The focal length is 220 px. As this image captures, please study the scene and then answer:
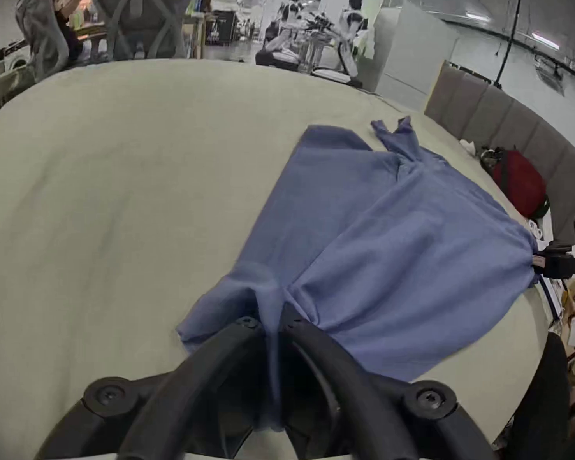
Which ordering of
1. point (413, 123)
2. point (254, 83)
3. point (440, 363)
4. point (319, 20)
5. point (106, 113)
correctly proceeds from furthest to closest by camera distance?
point (319, 20), point (413, 123), point (254, 83), point (106, 113), point (440, 363)

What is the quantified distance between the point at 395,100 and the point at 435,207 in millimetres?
3356

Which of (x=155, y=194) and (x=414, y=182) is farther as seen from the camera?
(x=414, y=182)

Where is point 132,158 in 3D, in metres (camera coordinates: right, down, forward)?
(-0.162, -0.074, 0.188)

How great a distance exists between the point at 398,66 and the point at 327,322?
349.7cm

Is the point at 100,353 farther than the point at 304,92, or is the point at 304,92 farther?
the point at 304,92

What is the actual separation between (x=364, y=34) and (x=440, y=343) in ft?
11.711

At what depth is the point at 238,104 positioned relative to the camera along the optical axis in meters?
0.349

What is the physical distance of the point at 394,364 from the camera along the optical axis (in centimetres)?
12.9

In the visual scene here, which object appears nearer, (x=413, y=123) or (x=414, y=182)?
(x=414, y=182)

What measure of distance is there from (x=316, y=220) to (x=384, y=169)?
17.8cm

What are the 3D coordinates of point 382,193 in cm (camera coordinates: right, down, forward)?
(11.6, -4.3, 25.1)

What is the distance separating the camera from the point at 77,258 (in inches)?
4.36

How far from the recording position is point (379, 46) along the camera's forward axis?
2371 millimetres

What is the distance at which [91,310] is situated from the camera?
0.098 metres

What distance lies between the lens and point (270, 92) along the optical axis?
1.486 feet

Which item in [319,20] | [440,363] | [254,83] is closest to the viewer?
[440,363]

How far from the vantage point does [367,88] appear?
9.184 ft

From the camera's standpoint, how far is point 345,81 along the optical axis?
240.7cm

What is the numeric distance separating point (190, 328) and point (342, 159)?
25.6 cm

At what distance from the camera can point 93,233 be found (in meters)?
0.127

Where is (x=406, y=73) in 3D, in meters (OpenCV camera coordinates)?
(1.746, -2.160, 2.335)

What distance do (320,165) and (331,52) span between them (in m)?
3.649
